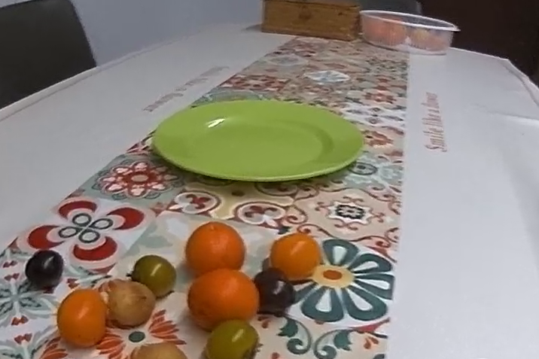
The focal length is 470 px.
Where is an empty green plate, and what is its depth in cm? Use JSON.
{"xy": [257, 142], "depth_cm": 48.8}
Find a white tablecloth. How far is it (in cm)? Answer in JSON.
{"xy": [528, 311], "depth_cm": 28.2}
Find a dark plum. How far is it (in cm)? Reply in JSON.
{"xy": [44, 269], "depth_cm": 27.8}
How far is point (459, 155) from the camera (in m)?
0.506
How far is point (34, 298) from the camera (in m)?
0.278
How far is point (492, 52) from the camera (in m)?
2.214
